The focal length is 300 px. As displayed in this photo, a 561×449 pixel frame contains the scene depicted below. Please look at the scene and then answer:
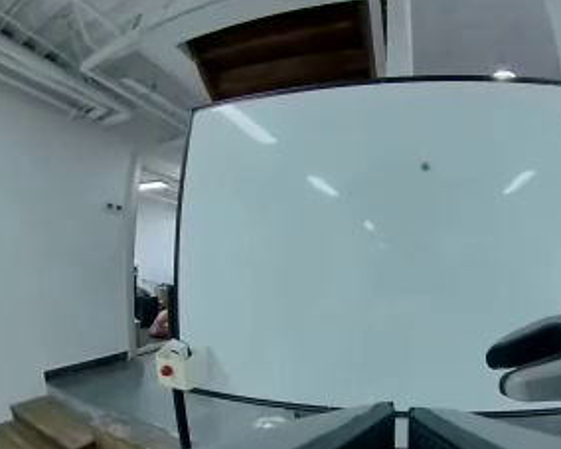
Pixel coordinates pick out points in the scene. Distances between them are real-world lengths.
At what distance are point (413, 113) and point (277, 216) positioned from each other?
45.7 cm

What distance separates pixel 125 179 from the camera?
10.822ft

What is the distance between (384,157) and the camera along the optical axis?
2.408 ft

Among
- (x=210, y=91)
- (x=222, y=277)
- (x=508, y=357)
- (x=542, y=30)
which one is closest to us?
(x=508, y=357)

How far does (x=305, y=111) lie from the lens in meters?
0.858

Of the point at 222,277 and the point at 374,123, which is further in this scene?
the point at 222,277

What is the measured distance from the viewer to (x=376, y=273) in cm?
69.4

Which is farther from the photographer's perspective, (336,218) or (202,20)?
(202,20)

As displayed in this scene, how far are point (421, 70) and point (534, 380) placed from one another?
7.812 feet

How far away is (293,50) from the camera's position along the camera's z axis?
6.669ft

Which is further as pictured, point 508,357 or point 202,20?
point 202,20

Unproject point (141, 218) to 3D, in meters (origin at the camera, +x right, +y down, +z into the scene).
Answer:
(-1.821, -0.099, 4.074)

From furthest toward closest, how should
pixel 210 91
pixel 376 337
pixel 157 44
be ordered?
pixel 210 91
pixel 157 44
pixel 376 337

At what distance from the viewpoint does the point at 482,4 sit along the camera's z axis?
4.311 ft

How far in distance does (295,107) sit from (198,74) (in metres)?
1.808

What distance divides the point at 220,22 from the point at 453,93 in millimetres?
1676

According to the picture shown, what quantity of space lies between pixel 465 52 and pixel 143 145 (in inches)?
129.93

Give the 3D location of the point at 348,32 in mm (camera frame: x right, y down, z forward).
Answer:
(352, -1248, 1774)

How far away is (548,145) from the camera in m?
0.547

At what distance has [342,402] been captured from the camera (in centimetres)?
67.5

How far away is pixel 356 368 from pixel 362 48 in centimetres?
201.7

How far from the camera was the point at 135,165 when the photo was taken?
339.9 centimetres

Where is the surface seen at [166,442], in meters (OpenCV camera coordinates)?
(-0.720, 1.151, 1.483)
